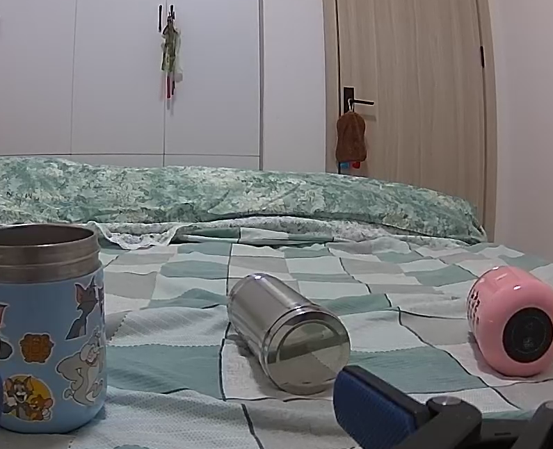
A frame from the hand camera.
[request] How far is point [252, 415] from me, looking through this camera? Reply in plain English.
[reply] Along the camera's viewing axis, point [252, 415] is 0.29 metres out.
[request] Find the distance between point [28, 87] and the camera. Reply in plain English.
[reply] The z-distance from the camera to point [28, 87] is 2.17 metres.
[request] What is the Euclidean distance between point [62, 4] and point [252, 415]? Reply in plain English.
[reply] The direct distance between point [62, 4] and point [252, 415] works out to 2.41 metres.
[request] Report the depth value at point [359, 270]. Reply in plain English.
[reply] Point [359, 270] lies at roughly 0.88 metres from the camera.
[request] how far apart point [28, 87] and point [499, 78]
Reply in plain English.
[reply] In the real scene, point [28, 87] and point [499, 78] are separated by 2.38 metres, point to point.
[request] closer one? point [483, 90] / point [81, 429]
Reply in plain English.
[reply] In the depth comparison of point [483, 90] and point [81, 429], the closer one is point [81, 429].
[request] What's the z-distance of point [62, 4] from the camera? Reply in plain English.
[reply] The z-distance from the camera to point [62, 4] is 2.16 metres.
